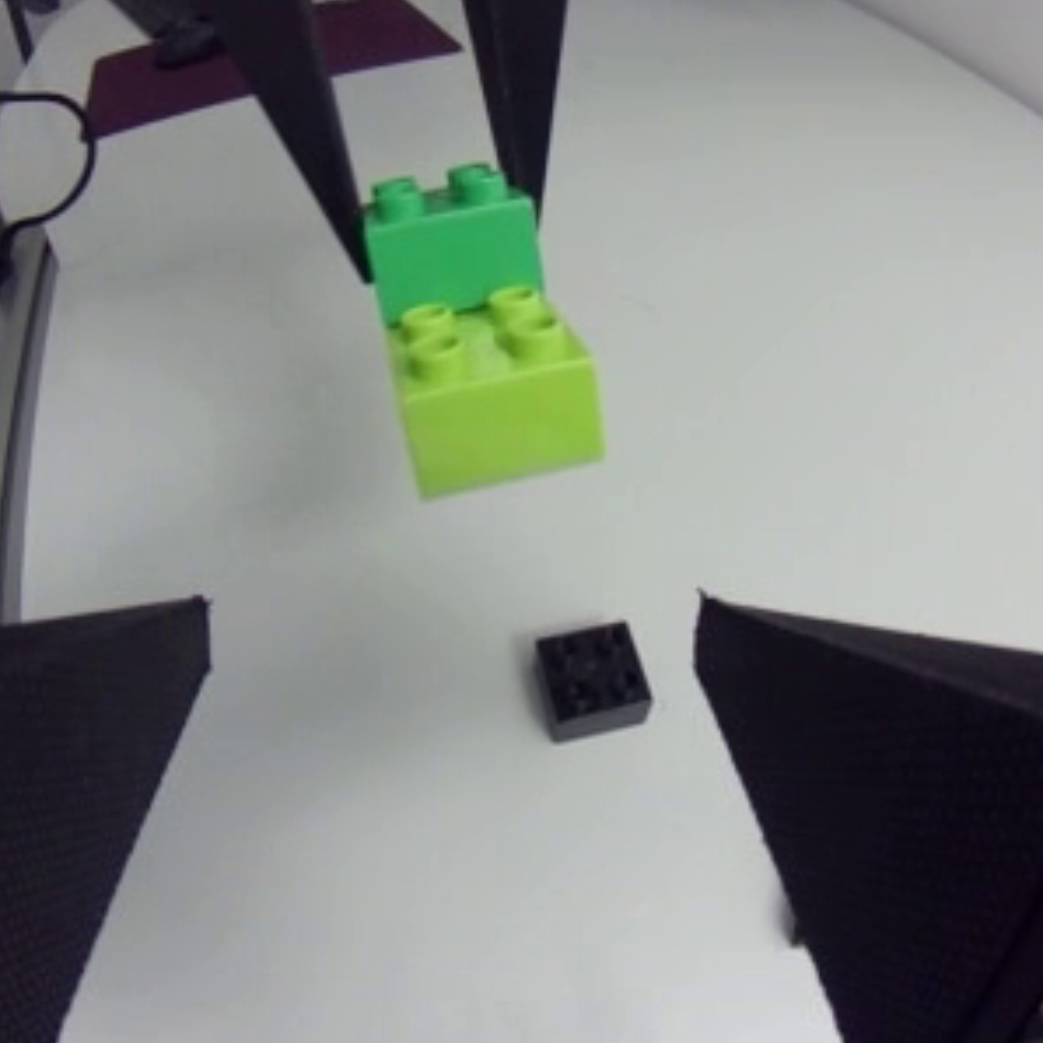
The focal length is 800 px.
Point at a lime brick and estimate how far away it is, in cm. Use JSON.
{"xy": [488, 365], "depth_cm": 12.9}
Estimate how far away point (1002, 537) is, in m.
0.28
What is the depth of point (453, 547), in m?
0.30
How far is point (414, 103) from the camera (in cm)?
59.1
